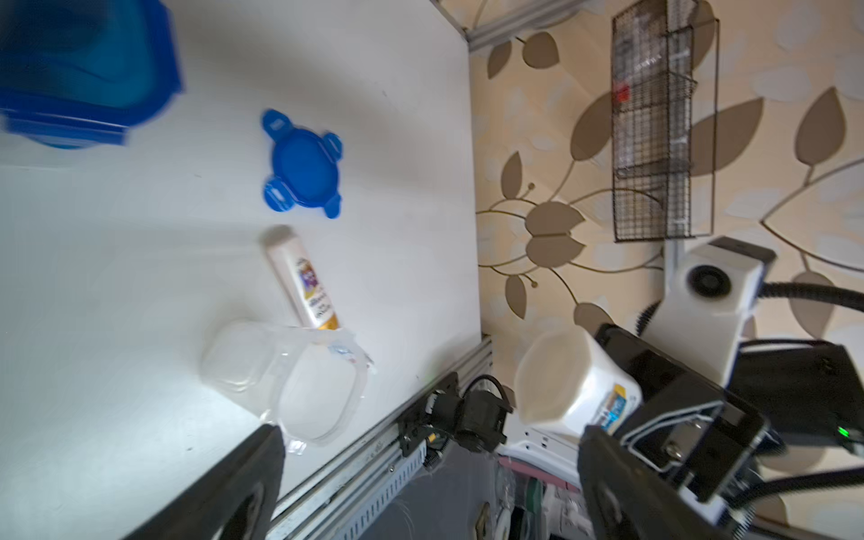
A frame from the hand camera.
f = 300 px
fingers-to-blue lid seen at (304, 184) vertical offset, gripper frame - 1 cm up
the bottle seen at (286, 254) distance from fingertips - 29 cm
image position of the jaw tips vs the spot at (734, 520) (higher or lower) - higher
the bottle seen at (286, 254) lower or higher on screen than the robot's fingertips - higher
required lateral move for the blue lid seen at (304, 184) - left
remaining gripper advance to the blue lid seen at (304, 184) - 30 cm
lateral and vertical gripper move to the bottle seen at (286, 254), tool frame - 16 cm left, 4 cm down
